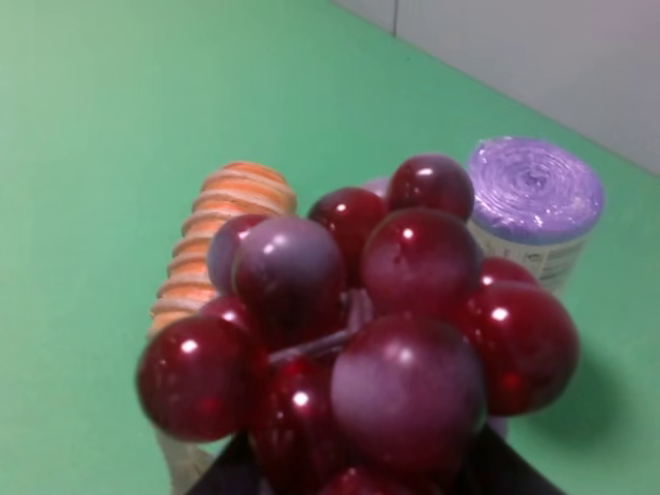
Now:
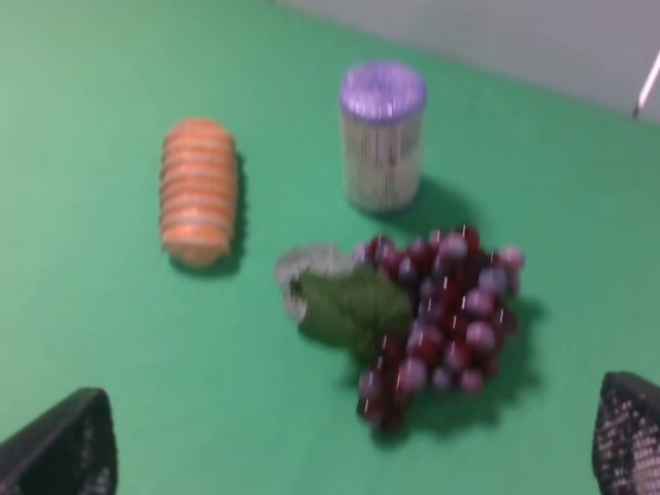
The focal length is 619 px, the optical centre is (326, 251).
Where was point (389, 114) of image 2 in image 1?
[536, 227]
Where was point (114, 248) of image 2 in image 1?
[88, 318]
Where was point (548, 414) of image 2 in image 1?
out of view
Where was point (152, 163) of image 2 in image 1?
[178, 211]
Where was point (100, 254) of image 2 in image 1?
[65, 323]
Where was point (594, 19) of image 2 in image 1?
out of view
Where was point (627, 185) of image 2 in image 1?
out of view
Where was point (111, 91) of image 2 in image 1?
[161, 109]
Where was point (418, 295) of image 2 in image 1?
out of view
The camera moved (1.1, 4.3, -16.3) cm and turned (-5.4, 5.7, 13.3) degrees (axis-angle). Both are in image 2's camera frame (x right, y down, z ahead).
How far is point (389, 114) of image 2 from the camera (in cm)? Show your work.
Same point in image 1: (536, 227)
Lens distortion: small
Corrected for the turn = (536, 227) rotated by (5.4, -5.7, -13.3) degrees = (454, 130)
Disparity in x = 454 - 389 = 65 px
Pixels from centre = 454 - 326 = 128 px
Depth = (focal length · move right - pixels from centre · move ahead) / disparity = (619 · 1.1 - 128 · (-16.3)) / 65 = (680.9 - (-2086.4)) / 65 = 2767.3 / 65 = 42.6 cm
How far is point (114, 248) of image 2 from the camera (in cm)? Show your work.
Same point in image 1: (88, 318)
Lens distortion: small
Corrected for the turn = (88, 318) rotated by (5.4, -5.7, -13.3) degrees = (34, 323)
Disparity in x = 34 - 114 = -80 px
Pixels from centre = 34 - 326 = -292 px
Depth = (focal length · move right - pixels from centre · move ahead) / disparity = (619 · 1.1 - (-292) · (-16.3)) / (-80) = (680.9 - 4759.6) / (-80) = -4078.7 / (-80) = 51.0 cm
